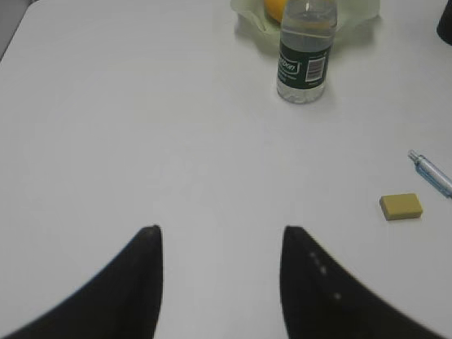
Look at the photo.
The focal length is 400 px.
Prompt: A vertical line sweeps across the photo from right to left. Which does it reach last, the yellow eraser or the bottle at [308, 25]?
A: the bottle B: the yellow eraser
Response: A

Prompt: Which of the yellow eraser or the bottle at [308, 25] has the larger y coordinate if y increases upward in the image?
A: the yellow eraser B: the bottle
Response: B

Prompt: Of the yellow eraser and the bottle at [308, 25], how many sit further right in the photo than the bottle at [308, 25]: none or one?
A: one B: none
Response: A

